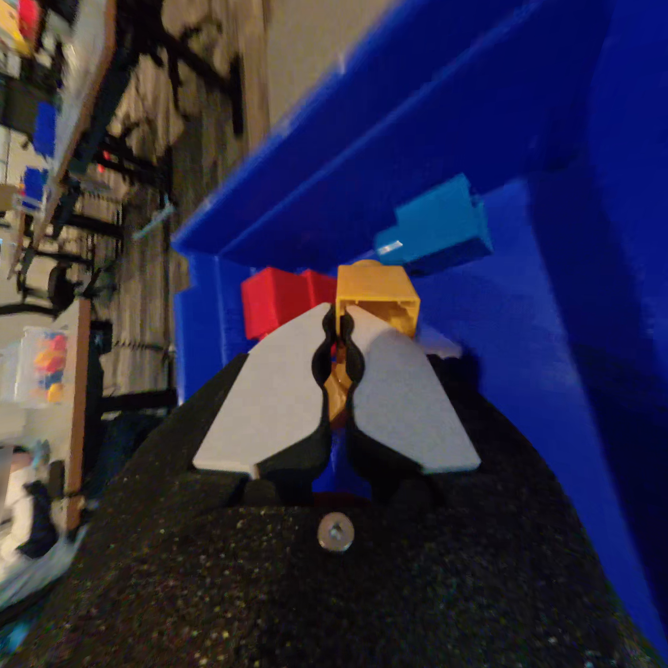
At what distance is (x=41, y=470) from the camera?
1.153 m

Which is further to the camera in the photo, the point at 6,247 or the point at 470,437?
the point at 6,247

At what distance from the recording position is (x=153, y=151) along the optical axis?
2.799 m

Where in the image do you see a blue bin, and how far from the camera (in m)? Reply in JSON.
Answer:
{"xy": [406, 134], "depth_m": 0.120}

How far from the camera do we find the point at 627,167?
10.2cm

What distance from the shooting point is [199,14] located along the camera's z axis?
2320 millimetres

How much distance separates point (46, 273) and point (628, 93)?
5344mm

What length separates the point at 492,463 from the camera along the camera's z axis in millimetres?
65

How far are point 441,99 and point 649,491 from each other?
17.2 cm

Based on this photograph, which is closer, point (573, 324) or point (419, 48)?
point (419, 48)

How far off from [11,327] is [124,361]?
2585 mm

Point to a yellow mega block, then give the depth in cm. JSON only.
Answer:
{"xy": [376, 289], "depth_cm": 12.3}

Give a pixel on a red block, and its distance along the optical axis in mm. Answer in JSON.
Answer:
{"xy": [277, 301], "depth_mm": 176}

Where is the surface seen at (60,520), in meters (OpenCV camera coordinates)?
(-0.906, 0.619, 1.000)

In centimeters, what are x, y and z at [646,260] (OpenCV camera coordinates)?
(11.9, -2.8, 10.9)

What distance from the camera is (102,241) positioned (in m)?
3.708

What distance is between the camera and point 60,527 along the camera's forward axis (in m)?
1.006

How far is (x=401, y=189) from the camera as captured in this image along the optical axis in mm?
150

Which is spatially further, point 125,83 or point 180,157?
point 180,157

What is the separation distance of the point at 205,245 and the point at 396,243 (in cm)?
11.5

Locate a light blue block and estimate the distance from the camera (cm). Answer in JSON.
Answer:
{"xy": [440, 225], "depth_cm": 14.2}
